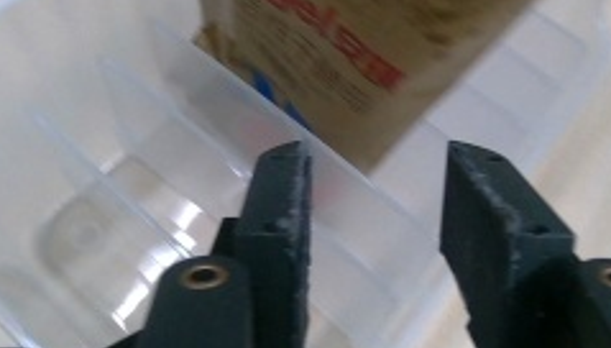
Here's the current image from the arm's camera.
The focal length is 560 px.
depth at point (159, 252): 21.9 centimetres.
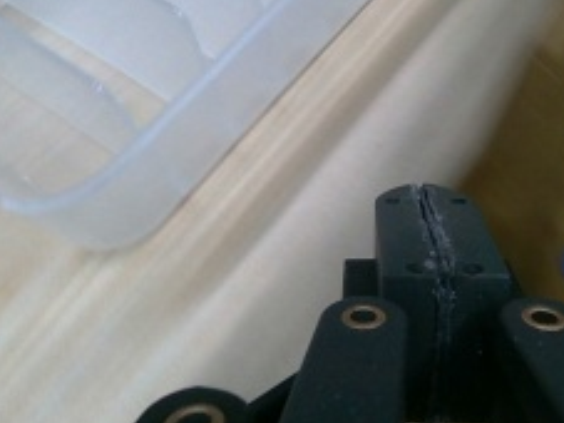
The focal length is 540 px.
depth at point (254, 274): 17.9 centimetres.
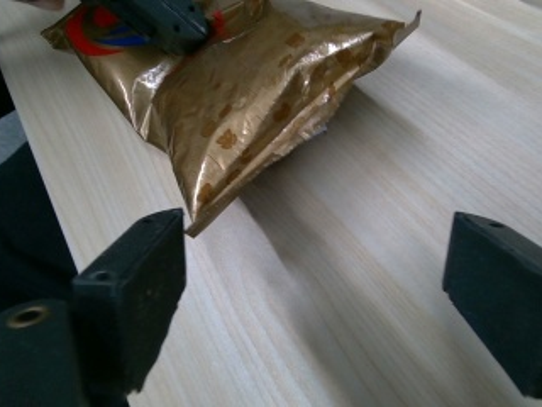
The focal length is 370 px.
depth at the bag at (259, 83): 12.7 centimetres.
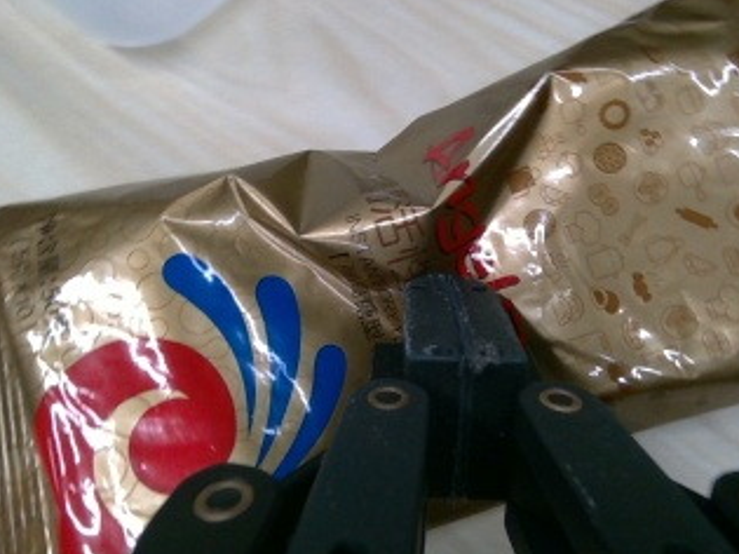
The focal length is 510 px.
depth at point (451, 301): 8.8 centimetres.
